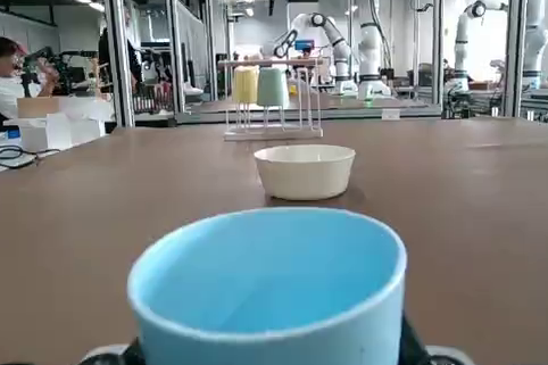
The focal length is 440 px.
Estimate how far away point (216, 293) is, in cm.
13.9
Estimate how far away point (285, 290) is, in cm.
14.6
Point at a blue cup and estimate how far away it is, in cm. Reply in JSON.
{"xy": [267, 308], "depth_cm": 14.6}
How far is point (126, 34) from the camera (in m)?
1.243
